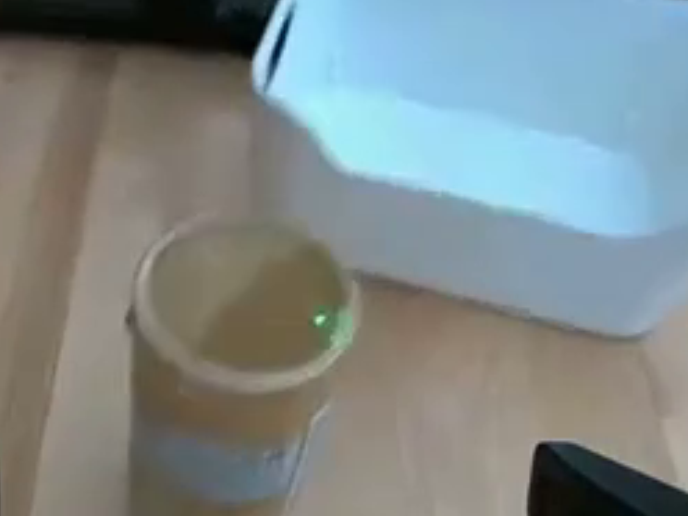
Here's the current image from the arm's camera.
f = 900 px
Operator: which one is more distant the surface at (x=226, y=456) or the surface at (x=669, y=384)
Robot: the surface at (x=669, y=384)
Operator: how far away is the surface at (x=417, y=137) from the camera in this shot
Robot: approx. 45.8 centimeters
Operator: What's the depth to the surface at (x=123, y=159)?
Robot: approx. 41.5 centimeters
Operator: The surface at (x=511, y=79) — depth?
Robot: approx. 46.2 centimeters
